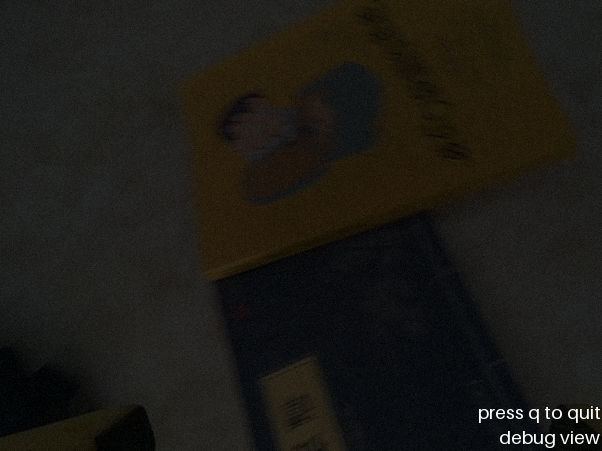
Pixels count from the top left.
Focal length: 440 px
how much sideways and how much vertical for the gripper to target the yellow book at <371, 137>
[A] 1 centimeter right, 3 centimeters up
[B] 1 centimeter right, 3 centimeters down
[A]

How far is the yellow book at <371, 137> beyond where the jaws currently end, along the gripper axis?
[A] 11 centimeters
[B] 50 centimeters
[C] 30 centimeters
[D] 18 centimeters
[D]

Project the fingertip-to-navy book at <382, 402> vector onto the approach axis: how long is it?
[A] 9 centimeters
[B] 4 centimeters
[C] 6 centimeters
[A]

